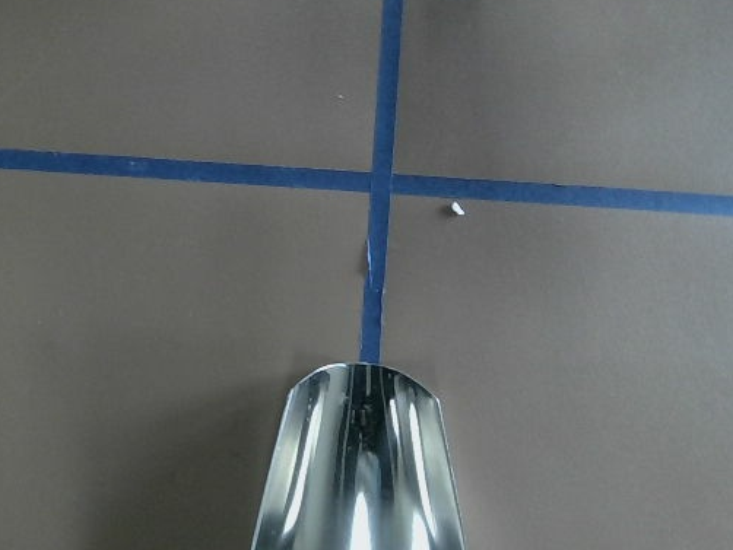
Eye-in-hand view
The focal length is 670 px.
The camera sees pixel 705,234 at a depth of 34 cm.
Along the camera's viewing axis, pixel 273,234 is 33 cm out.
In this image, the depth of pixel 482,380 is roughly 33 cm.
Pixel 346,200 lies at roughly 34 cm from the camera.
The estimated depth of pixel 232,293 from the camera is 33 cm.
